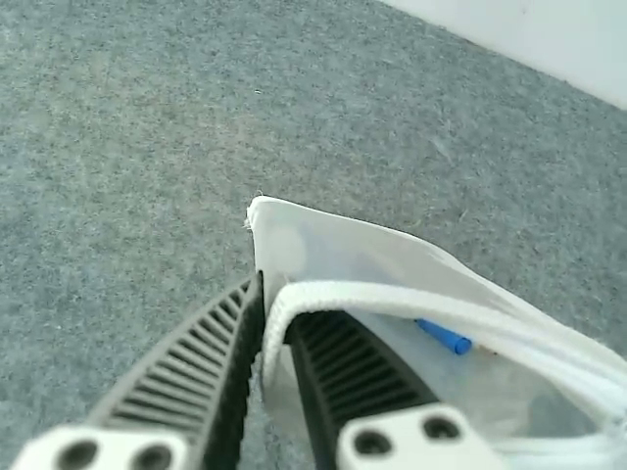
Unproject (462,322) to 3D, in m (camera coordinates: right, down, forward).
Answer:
(0.042, 0.023, 0.125)

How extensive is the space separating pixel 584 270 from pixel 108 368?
365mm

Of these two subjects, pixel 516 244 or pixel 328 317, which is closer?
pixel 328 317

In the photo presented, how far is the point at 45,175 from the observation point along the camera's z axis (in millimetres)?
319

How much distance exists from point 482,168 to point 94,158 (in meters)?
0.32

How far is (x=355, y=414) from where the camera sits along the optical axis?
3.36 inches

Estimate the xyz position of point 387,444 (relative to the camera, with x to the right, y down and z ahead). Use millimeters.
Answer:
(12, 34, 74)

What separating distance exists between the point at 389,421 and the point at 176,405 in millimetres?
40

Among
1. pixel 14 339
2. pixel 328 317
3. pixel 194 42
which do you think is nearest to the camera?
pixel 328 317

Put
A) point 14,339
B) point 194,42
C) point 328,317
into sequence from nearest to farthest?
point 328,317 < point 14,339 < point 194,42

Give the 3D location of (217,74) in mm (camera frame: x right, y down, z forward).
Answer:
(-84, -144, 385)

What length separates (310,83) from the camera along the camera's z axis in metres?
0.40

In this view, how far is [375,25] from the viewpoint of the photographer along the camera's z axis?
44.0 centimetres

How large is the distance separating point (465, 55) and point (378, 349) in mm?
428

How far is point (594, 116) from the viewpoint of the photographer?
439 mm

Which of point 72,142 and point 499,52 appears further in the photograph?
point 499,52

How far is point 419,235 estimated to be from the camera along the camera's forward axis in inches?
13.92

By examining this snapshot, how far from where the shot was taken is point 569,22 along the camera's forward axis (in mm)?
414

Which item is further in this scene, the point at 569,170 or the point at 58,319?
the point at 569,170

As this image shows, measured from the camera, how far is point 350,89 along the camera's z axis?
1.318 ft

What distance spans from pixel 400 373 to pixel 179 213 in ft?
0.86

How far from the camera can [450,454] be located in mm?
70

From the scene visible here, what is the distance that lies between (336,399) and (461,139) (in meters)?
0.36
